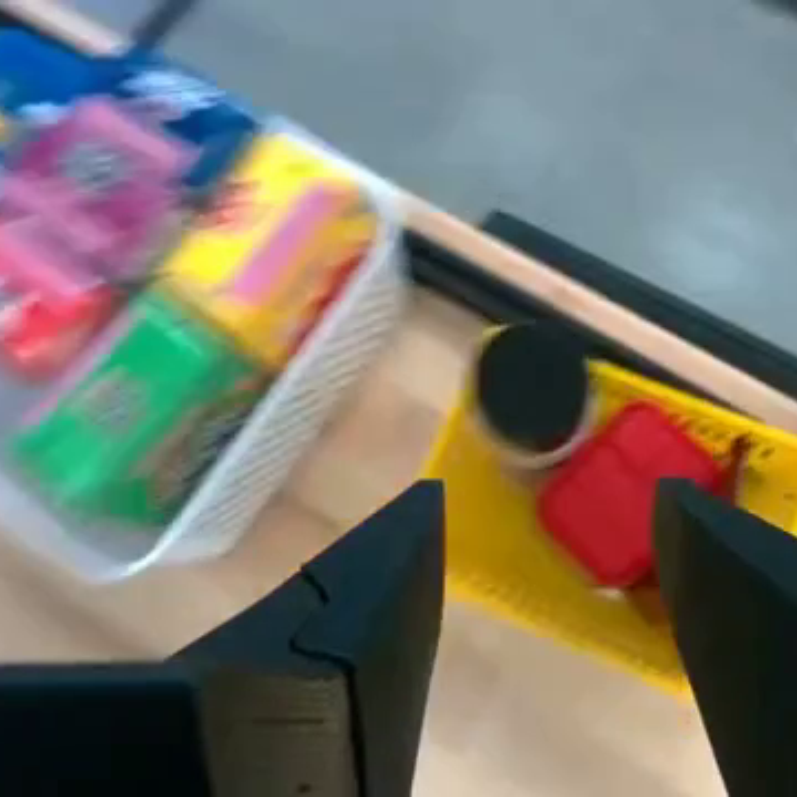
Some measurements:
Q1. With x growing to the right, is centre_x minus the dark jar's x less than zero?
A1. yes

Q2. When adding a border on one side to centre the dark jar, which side gets the border, left or right?
A2. right

